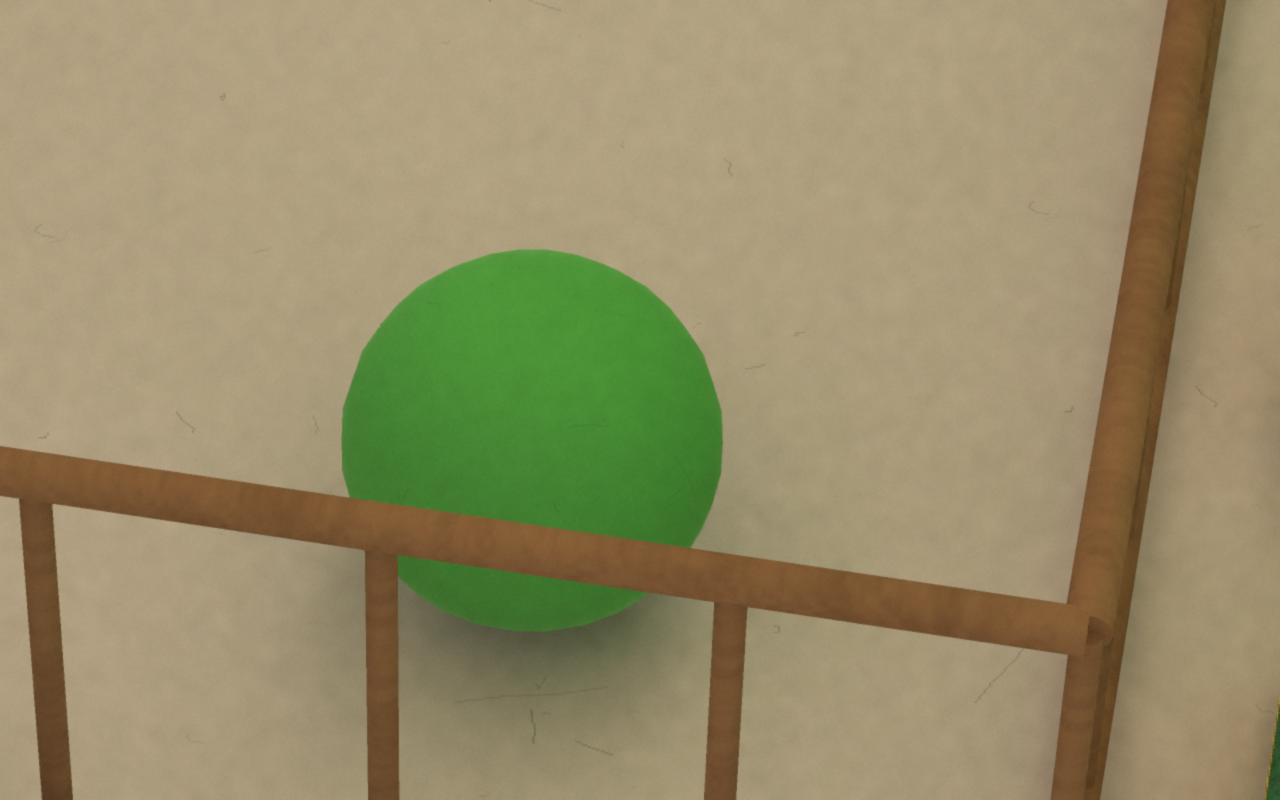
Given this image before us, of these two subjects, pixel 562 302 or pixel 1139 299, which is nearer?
pixel 1139 299

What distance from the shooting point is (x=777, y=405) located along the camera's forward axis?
93.4cm

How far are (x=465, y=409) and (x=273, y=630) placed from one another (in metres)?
0.058

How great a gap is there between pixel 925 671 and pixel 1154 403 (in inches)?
2.43

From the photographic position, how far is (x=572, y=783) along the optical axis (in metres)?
0.882

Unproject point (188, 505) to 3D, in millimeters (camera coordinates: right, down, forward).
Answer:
(-59, 14, 785)

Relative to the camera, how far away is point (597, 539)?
30.76 inches

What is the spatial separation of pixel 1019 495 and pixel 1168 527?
0.023 m

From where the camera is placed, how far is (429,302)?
876 millimetres

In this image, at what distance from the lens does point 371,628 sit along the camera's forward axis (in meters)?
0.798

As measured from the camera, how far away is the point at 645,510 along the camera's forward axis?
34.21 inches

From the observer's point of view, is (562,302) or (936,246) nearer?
(562,302)

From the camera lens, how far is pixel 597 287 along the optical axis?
34.46 inches

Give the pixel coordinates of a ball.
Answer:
(534, 423)

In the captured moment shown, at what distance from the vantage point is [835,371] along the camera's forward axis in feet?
3.083

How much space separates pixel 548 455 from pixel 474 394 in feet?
0.046

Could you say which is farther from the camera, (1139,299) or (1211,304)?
(1211,304)

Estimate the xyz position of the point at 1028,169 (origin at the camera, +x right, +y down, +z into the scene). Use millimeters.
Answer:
(63, -37, 971)
